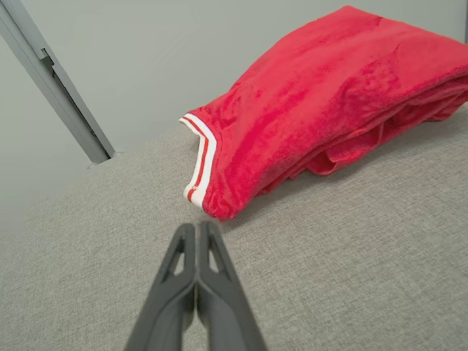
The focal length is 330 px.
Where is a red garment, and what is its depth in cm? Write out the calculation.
Position in the image: (361, 75)
Edge pixels: (197, 156), (445, 38)
Size in the image = √((445 - 197)² + (156 - 38)²) = 275 px
True size ≈ 19.6 cm
Distance = focal length · true size / size in the image = 330 · 19.6 / 275 = 23.5 cm
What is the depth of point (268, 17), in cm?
69.3
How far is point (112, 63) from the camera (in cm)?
69.3
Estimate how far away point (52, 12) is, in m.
0.625
